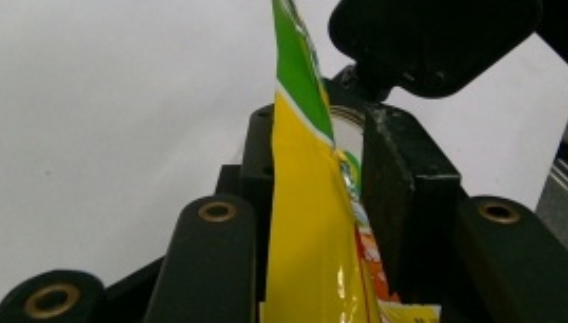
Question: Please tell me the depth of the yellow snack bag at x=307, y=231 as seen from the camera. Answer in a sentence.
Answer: The depth is 8.7 cm.

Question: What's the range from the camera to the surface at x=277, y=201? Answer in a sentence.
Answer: Its depth is about 8.8 cm.

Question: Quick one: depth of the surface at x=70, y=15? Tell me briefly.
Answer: Depth: 26.7 cm.

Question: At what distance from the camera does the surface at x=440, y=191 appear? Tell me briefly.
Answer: 8.0 cm or so.

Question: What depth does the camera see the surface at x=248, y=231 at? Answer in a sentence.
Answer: It's about 7.1 cm away.

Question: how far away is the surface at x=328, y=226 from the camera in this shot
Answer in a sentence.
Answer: I'd estimate 8.8 cm.

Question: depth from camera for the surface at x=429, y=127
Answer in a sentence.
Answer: I'd say 34.6 cm.

